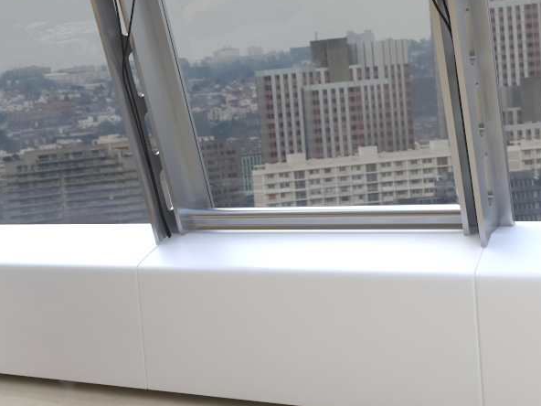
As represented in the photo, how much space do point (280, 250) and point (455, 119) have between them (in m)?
0.96

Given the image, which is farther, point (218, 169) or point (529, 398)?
point (218, 169)

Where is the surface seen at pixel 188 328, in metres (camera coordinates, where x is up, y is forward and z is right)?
(-0.56, 3.67, -0.37)

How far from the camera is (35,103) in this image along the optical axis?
14.1 feet

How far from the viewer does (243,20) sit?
3.59m

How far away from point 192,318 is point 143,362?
0.36m

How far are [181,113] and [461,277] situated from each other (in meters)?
1.57

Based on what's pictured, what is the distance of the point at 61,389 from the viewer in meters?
4.07

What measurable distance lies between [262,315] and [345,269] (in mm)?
435

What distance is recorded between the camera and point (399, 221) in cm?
352

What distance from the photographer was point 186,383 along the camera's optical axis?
372cm

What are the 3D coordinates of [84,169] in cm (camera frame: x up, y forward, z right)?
(18, 435, -100)

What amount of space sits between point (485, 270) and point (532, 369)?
389 mm

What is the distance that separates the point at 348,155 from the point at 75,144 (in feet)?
5.03

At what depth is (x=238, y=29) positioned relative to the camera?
11.9 feet

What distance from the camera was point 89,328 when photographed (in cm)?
392

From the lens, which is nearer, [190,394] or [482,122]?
[482,122]

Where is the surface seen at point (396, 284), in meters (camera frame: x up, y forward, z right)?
(-0.32, 3.21, 0.49)

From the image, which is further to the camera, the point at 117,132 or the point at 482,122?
the point at 117,132

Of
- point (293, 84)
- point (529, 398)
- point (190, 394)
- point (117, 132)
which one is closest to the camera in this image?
point (529, 398)

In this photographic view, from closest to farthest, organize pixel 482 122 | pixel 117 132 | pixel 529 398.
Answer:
pixel 529 398 < pixel 482 122 < pixel 117 132

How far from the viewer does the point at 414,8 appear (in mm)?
3268

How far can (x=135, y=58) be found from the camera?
3632 mm
